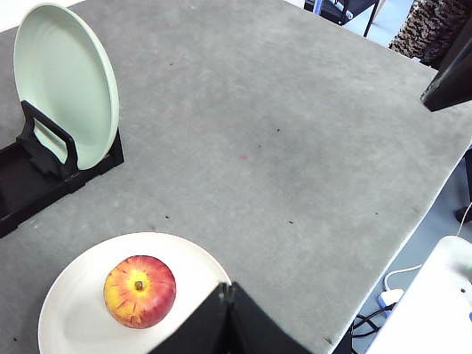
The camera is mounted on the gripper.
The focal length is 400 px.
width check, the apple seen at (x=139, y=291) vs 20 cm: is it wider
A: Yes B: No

B

